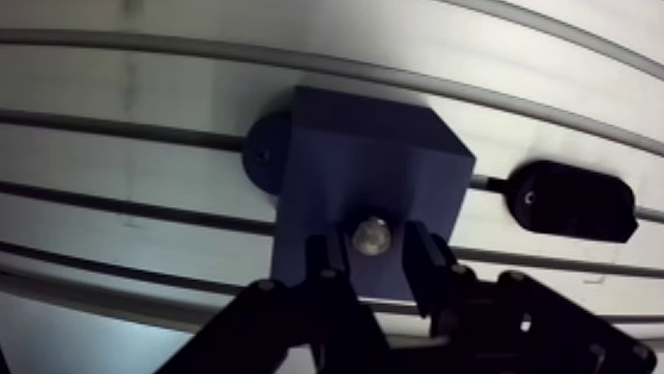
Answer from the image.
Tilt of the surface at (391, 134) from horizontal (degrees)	89°
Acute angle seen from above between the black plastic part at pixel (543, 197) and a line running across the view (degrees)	1°
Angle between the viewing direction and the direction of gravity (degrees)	26°
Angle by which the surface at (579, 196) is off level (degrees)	63°
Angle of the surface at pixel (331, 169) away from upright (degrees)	88°
